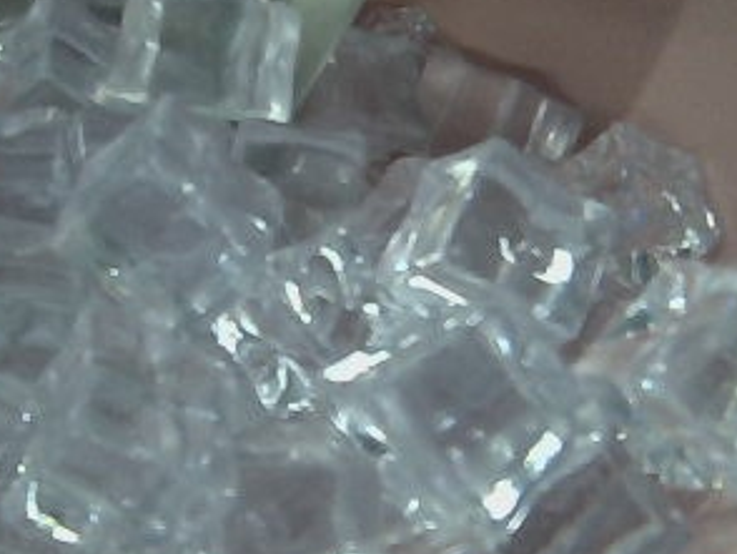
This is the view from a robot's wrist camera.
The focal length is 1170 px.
> how far away is the surface at 580,449 from the camera in this shot
Answer in cm.
Looks like 15.4 cm.
> how far away is the surface at 244,61 from the camera in this shot
Answer in cm.
Looks like 18.9 cm.
> how far away is the surface at 417,146 from the camera in this shot
Answer in cm.
Looks like 21.9 cm.
> how far away is the surface at 347,101 from the camera in this shot
Answer in cm.
Looks like 21.1 cm.
> how far away is the surface at 362,161 from the camera in this shot
Answer in cm.
Looks like 20.0 cm.
> how far away is the surface at 695,104 from the camera in this shot
Answer in cm.
Looks like 20.3 cm.
